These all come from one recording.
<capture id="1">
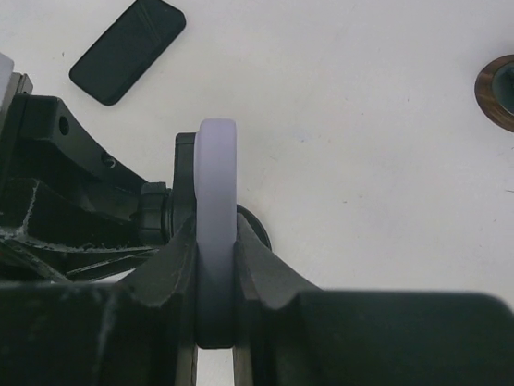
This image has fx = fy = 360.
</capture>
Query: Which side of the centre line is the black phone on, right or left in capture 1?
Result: left
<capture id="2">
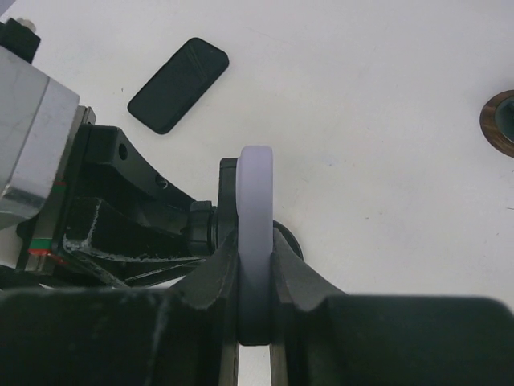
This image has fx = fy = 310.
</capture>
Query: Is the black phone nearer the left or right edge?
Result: left
